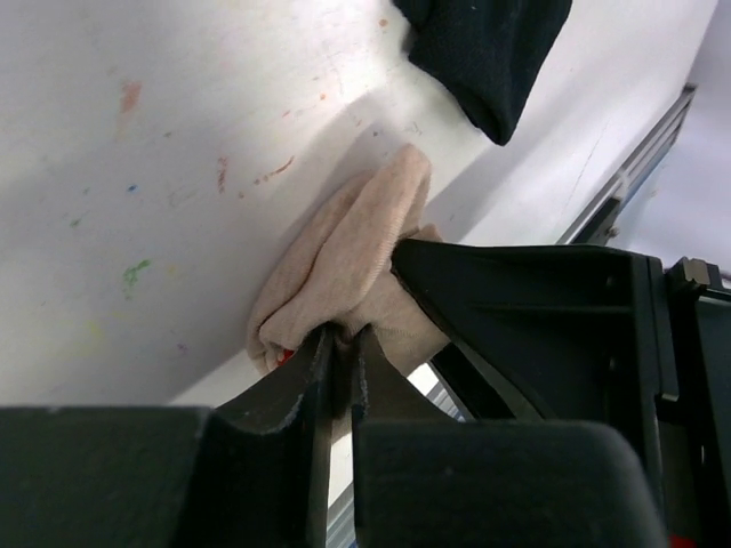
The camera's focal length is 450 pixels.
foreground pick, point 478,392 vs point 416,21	point 416,21
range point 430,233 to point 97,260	11.9 cm
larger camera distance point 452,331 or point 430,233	point 430,233
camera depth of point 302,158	12.4 cm
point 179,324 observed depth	12.0 cm
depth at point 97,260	9.5 cm
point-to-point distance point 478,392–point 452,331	3.4 cm
